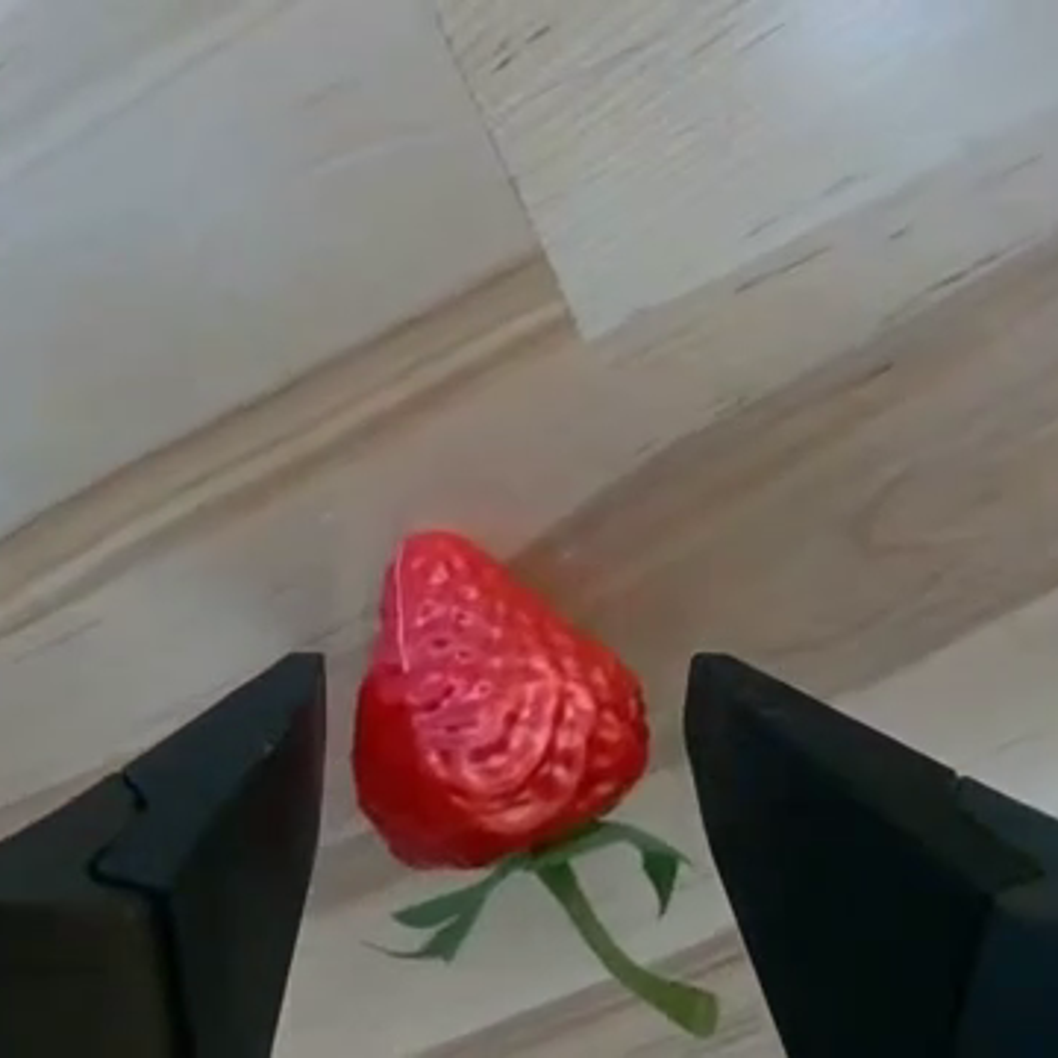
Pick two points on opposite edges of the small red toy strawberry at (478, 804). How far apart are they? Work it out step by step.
True size ≈ 2.8 cm
Edge pixels: (378, 829), (643, 764)
Size in the image = √((643 − 378)² + (829 − 764)²) = 273 px
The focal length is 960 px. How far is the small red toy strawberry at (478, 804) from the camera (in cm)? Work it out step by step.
Depth = focal length × true size ÷ size in the image = 960 × 2.8 ÷ 273 = 9.8 cm
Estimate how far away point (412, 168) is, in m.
0.095
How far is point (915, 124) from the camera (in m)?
0.096
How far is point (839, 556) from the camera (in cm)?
11.7
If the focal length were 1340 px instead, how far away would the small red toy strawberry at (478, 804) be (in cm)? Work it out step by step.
Depth = focal length × true size ÷ size in the image = 1340 × 2.8 ÷ 273 = 13.7 cm
